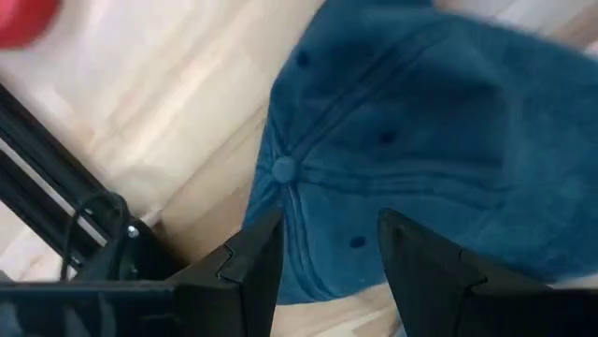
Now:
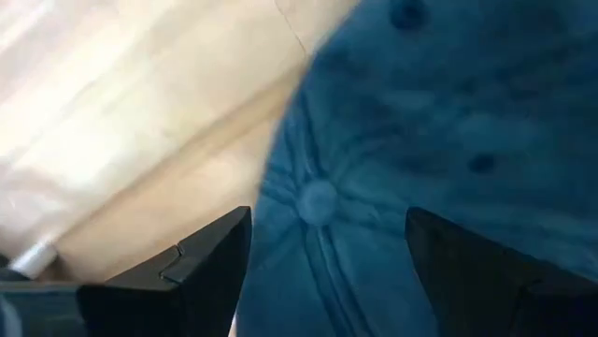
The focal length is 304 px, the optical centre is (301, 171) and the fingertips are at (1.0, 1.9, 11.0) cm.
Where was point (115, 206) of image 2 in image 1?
[188, 185]
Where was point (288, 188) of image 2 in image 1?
[267, 162]
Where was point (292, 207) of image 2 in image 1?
[270, 173]
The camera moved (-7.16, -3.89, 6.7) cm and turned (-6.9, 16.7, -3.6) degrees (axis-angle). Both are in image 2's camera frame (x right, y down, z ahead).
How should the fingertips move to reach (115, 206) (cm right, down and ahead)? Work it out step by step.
Match in image 1: (188, 185)
Lens distortion: small
With the camera's turn undone = (188, 185) rotated by (6.9, -16.7, 3.6) degrees = (71, 136)
Disparity in y = 136 - 206 = -70 px
Pixels from centre = 136 - 171 = -35 px
Depth = (focal length · move down - pixels from centre · move ahead) / disparity = (304 · (-3.89) - (-35) · 6.7) / (-70) = (-1182.56 - (-234.5)) / (-70) = -948.06 / (-70) = 13.5 cm
Right of the camera = (x - centre x) · depth / focal length = (115 - 301) · 13.5 / 304 = -8.3 cm
Down from the camera = (y - centre y) · depth / focal length = (206 - 171) · 13.5 / 304 = 1.6 cm
Offset = (right, down, depth) - fingertips = (-8.3, 1.6, 13.5) - (1.0, 1.9, 11.0) = (-9.3, -0.3, 2.5) cm
Between the fingers? no
